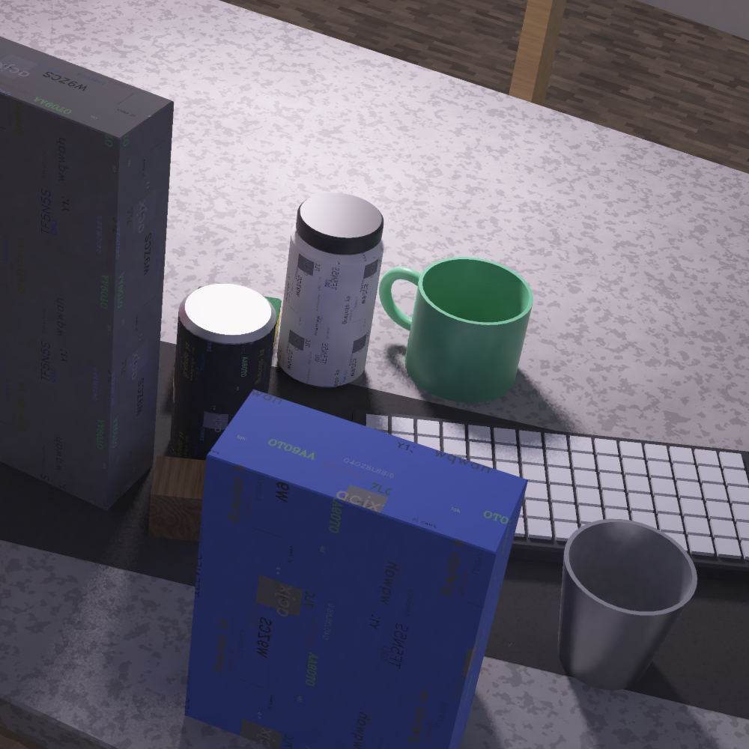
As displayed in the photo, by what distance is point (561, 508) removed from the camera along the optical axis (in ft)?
3.67

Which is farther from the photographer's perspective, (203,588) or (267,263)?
(267,263)

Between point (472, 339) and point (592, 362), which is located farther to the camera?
point (592, 362)

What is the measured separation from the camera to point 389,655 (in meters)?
0.86

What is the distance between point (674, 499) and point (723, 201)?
469 mm

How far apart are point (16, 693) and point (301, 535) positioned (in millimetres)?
234

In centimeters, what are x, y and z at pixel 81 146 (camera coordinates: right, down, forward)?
(-16.9, -13.2, 92.1)

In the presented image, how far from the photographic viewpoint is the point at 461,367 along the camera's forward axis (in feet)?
3.95

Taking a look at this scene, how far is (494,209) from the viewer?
1.45m

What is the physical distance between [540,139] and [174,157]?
14.39 inches

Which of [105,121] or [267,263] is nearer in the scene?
[105,121]

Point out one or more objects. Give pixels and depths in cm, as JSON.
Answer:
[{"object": "mug", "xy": [456, 343], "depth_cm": 119.3}, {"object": "cube", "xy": [177, 498], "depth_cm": 104.7}]

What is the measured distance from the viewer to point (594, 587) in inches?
40.92

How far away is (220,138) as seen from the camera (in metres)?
1.49

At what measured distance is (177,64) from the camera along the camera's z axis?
1.59 metres

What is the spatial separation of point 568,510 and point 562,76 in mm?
2512

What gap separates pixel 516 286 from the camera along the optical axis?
4.068 ft

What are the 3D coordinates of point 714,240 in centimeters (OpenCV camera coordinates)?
(31.1, -12.2, 146.1)
